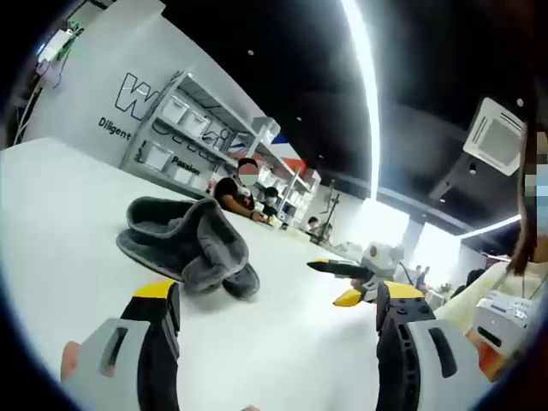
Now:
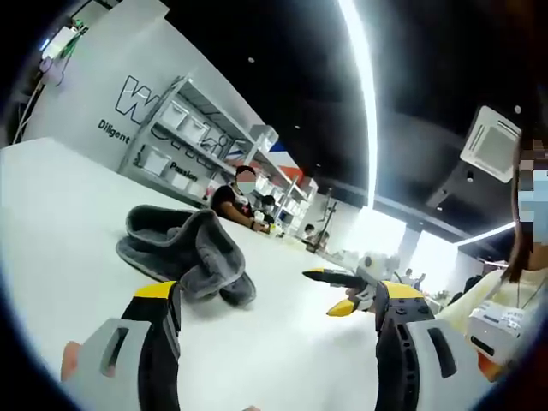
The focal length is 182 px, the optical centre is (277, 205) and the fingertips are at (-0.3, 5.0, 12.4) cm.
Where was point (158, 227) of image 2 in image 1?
[159, 219]
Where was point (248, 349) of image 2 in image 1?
[252, 343]
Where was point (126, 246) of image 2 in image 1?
[127, 238]
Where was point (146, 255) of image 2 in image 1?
[147, 248]
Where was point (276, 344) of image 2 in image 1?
[280, 338]
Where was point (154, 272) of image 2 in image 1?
[155, 265]
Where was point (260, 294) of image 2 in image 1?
[264, 286]
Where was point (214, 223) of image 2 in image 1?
[216, 213]
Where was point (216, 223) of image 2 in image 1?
[218, 213]
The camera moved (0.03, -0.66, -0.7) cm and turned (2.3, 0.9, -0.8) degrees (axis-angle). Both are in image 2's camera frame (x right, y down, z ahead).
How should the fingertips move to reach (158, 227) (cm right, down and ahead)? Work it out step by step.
Same point in image 1: (159, 219)
Lens distortion: too large to triangulate
Estimated depth ≈ 26.7 cm
Right of the camera ≈ -20.7 cm
Down from the camera ≈ 3.8 cm
Offset = (right, down, depth) − fingertips = (-20.7, 3.8, 26.7) − (-0.3, 5.0, 12.4) = (-20.4, -1.2, 14.3) cm
If I closed now, would that point be between the fingertips? no
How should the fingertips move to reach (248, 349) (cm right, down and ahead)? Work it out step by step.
Same point in image 1: (252, 343)
Lens distortion: too large to triangulate
Estimated depth ≈ 16.1 cm
Right of the camera ≈ -3.3 cm
Down from the camera ≈ 16.9 cm
Offset = (right, down, depth) − fingertips = (-3.3, 16.9, 16.1) − (-0.3, 5.0, 12.4) = (-3.0, 11.9, 3.7) cm
If I closed now, would that point be between the fingertips? no
